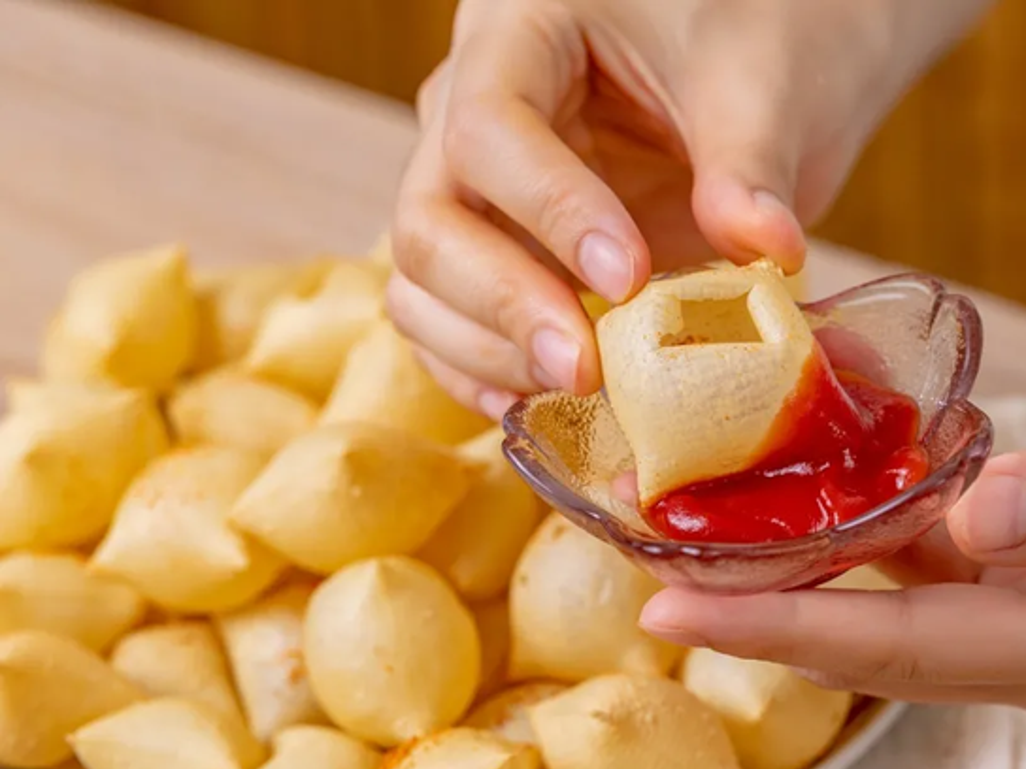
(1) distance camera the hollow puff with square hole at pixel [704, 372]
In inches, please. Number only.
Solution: 16
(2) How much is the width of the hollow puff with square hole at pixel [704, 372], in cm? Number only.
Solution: 3
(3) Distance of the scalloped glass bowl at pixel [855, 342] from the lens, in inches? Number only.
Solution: 18
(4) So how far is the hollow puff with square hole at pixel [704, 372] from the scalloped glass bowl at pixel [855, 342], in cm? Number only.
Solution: 6
